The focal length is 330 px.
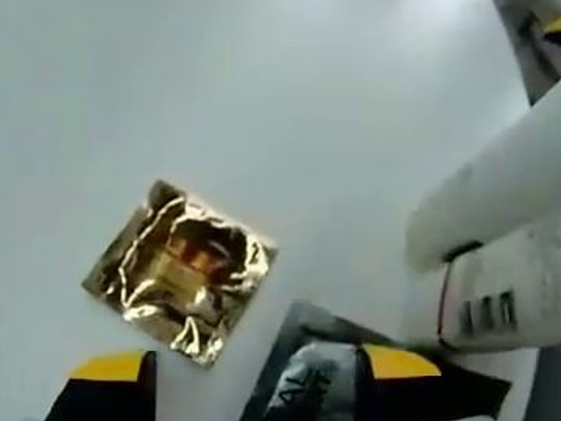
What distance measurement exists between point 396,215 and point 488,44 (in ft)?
1.166

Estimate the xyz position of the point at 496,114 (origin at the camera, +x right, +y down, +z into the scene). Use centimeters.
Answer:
(21.2, -9.1, 26.1)

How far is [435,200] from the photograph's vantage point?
15.8 centimetres

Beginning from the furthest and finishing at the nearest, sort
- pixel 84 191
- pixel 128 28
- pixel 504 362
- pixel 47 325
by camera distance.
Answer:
pixel 128 28 > pixel 504 362 > pixel 84 191 > pixel 47 325

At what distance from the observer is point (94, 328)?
0.115 m

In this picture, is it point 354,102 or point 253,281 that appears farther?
point 354,102

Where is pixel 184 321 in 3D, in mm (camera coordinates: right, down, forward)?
(-39, 46, 127)

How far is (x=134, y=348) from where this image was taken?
11.7cm

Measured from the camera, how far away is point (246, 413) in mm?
118

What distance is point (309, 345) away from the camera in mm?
137

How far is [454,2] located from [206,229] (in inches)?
19.53

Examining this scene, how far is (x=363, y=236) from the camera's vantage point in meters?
0.167

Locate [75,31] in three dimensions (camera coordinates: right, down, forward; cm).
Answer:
(-13.8, -12.5, 17.1)

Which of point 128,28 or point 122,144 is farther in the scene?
point 128,28

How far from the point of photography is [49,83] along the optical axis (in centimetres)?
15.1

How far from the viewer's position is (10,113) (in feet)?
0.449

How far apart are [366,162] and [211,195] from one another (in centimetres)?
9.2

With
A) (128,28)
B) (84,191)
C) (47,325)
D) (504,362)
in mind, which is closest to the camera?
(47,325)

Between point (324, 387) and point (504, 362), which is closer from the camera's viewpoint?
point (324, 387)

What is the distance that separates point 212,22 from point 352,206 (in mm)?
158

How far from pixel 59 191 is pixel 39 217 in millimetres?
16

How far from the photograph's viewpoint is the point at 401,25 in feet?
0.902

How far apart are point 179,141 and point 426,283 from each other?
0.144 m
